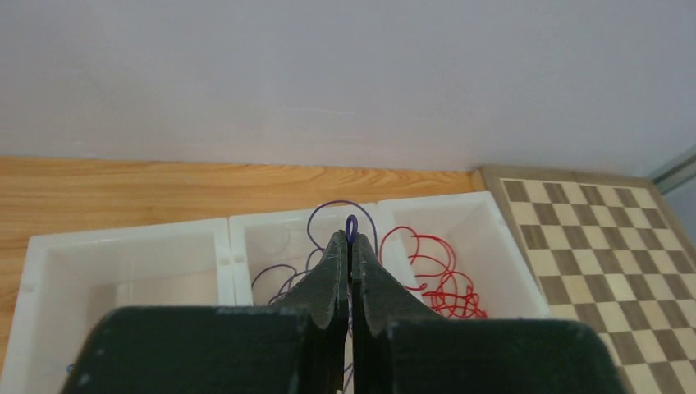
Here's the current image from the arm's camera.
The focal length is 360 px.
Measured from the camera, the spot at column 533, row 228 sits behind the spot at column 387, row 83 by 0.086 m.
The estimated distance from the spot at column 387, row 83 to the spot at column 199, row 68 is 0.158 m.
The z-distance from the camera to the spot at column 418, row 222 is 0.327 m.
